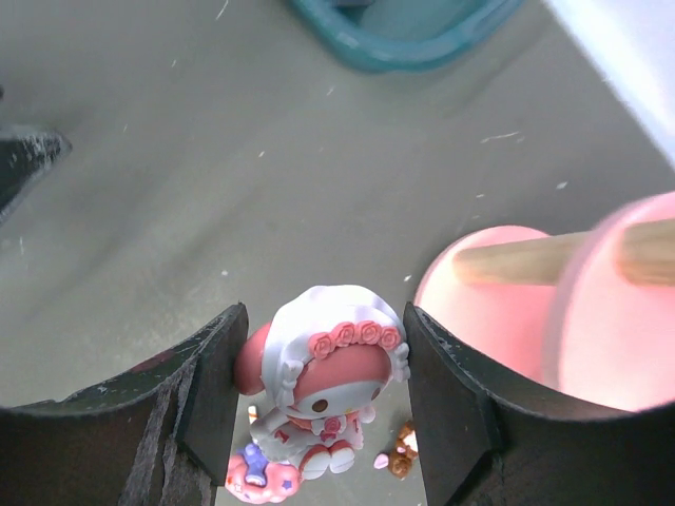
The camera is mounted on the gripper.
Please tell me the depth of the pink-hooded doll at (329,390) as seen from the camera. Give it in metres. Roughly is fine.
Looks like 0.12 m.
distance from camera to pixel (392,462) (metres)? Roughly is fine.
Roughly 0.35 m from the viewpoint.
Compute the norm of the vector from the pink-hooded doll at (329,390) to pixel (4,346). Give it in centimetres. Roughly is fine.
Somewhere around 32 cm.
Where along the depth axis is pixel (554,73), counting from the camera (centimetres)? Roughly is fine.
Looks like 41 cm.
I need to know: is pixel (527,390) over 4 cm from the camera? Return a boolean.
True
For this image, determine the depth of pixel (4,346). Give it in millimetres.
The camera is 312 mm from pixel (4,346).
